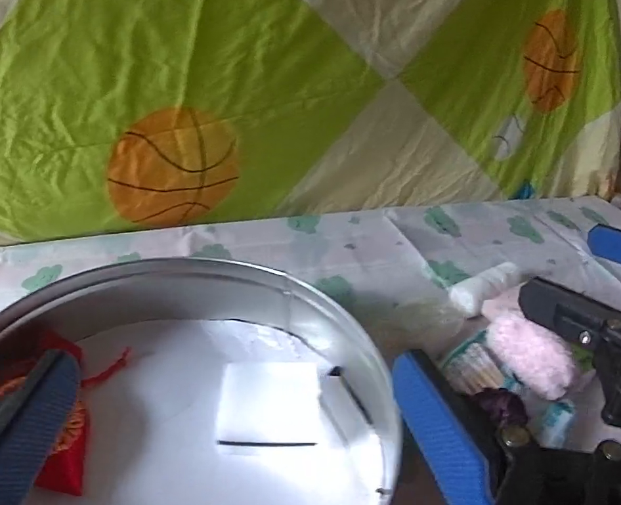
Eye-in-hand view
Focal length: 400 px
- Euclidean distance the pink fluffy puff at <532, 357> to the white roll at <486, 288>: 12.9 centimetres
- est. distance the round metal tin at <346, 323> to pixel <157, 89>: 28.7 centimetres
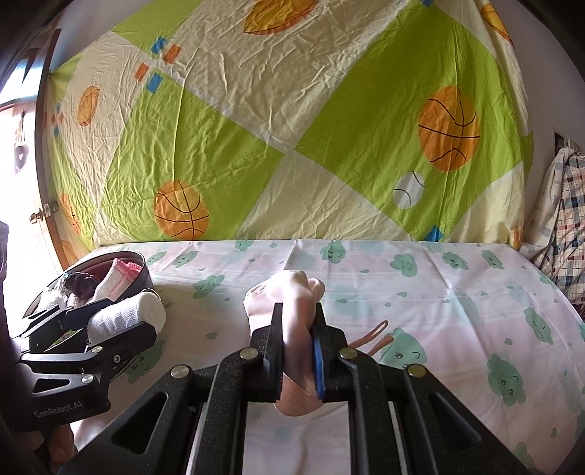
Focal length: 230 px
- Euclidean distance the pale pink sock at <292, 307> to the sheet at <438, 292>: 24.6 centimetres
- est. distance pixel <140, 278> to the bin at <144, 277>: 1.2 centimetres
